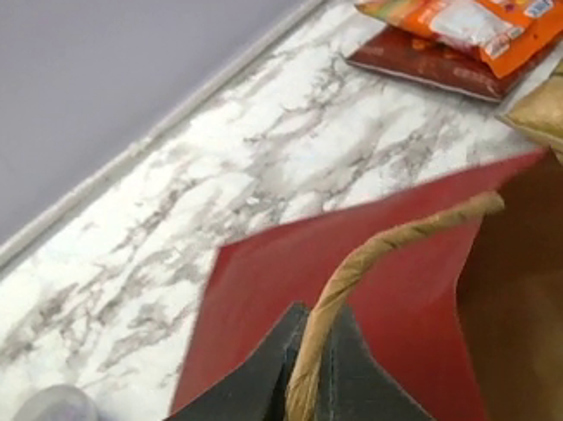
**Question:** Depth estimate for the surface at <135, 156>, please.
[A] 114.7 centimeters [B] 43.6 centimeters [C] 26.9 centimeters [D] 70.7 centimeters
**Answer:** D

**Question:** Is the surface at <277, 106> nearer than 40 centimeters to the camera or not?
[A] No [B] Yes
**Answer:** A

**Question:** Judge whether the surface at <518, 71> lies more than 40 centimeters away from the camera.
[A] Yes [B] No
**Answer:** A

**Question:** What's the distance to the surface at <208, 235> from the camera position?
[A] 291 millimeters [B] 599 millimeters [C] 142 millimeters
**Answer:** B

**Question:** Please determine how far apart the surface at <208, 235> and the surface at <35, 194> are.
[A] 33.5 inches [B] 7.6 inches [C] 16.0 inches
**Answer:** B

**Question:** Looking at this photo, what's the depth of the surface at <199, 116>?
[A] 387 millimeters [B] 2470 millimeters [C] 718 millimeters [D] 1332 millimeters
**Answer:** C

